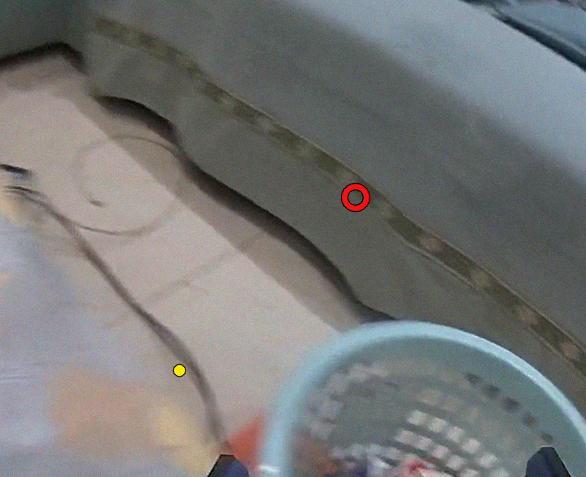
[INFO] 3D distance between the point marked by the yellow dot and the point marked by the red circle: 35 centimetres
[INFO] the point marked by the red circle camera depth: 76 centimetres
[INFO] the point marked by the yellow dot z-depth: 69 centimetres
